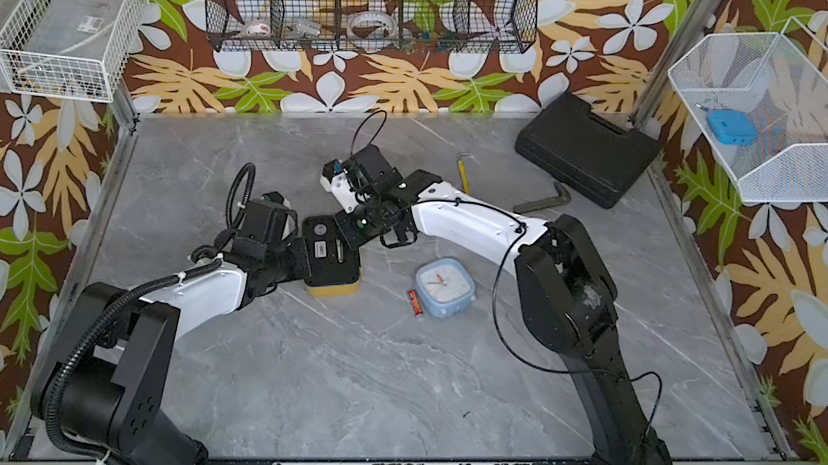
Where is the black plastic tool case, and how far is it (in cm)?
(603, 158), 110.4 cm
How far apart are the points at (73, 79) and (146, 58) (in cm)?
35.6
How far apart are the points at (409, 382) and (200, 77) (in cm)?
77.0
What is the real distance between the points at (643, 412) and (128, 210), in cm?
93.1
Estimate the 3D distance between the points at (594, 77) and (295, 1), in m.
0.672
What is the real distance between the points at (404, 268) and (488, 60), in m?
0.490
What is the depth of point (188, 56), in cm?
114.4
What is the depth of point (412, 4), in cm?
100.4
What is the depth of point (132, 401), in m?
0.453
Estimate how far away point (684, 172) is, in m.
1.115
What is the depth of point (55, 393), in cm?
42.3
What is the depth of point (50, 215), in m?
0.963
